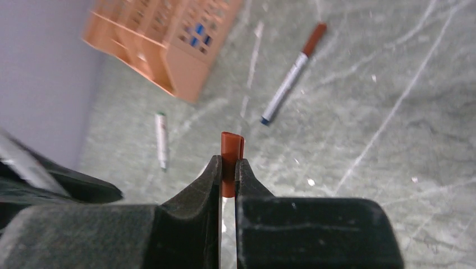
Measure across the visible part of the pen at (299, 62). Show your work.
Physical size ≈ 14.1 cm
Opposite edges: (263, 123), (324, 23)
Size in pixels = √((324 - 263)² + (123 - 23)²) = 117 px
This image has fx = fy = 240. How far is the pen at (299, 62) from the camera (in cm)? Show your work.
Depth = focal length · physical size / size in pixels = 240 · 14.1 / 117 = 28.9 cm
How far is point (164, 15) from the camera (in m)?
0.395
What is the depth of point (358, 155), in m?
0.253
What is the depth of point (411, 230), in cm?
21.7
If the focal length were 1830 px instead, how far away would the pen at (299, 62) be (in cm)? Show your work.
Depth = focal length · physical size / size in pixels = 1830 · 14.1 / 117 = 220.5 cm
